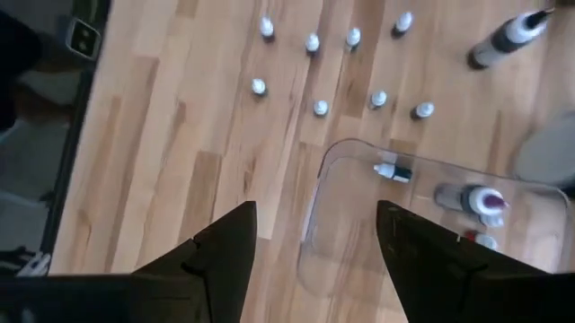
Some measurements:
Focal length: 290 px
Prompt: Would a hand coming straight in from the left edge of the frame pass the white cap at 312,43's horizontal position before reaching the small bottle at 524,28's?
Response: yes

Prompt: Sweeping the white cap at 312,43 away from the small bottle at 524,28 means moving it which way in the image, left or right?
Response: left

